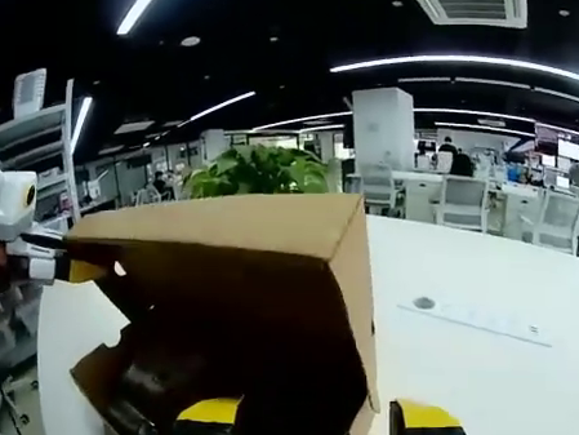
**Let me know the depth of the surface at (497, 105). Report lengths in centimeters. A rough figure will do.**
437 centimeters.

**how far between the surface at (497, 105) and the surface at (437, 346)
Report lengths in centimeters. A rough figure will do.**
651 centimeters.

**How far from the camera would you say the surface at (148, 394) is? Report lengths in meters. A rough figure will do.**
0.21 meters.

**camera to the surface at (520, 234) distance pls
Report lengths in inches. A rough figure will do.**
76 inches.

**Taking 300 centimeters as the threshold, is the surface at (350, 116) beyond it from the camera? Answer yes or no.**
Yes.

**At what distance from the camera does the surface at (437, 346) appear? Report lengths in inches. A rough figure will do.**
12 inches.

